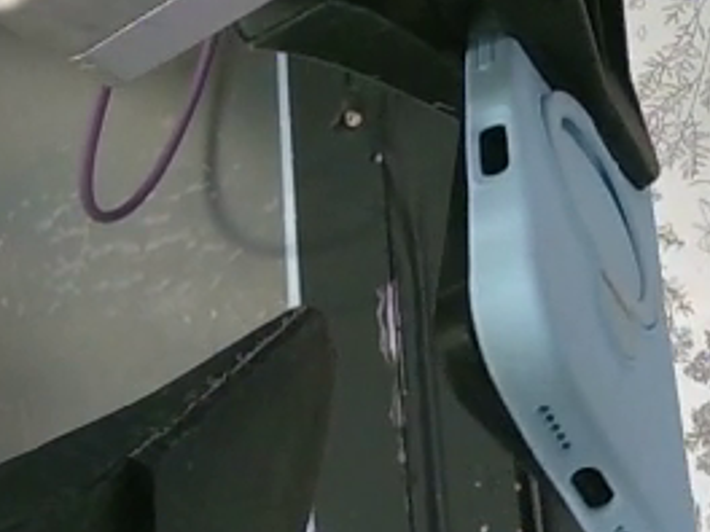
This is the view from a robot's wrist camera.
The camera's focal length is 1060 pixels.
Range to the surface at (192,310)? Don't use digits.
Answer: sixty-four centimetres
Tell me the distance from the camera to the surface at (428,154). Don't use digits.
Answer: fifty-seven centimetres
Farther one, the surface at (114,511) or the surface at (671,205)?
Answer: the surface at (671,205)
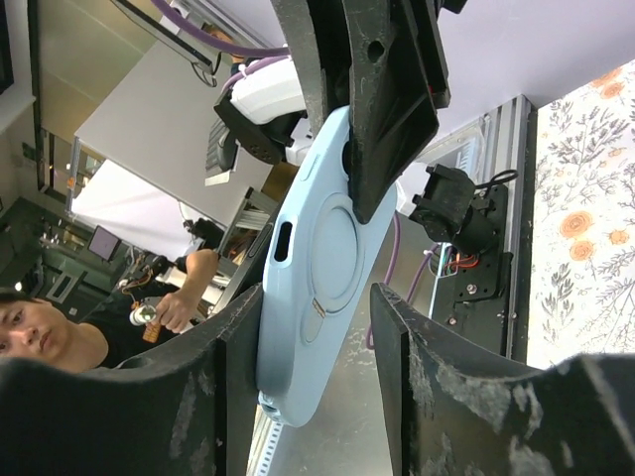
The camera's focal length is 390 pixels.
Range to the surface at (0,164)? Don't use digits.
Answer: four hundred centimetres
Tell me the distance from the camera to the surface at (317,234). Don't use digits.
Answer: sixteen centimetres
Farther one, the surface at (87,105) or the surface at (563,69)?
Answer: the surface at (87,105)
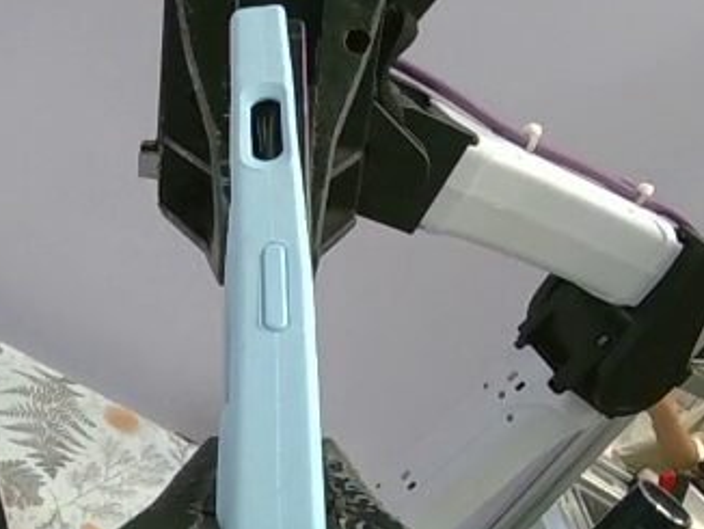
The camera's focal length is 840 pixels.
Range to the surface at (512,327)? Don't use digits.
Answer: ninety centimetres
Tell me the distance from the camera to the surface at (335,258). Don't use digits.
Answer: eighty-seven centimetres
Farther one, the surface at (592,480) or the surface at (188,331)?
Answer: the surface at (592,480)
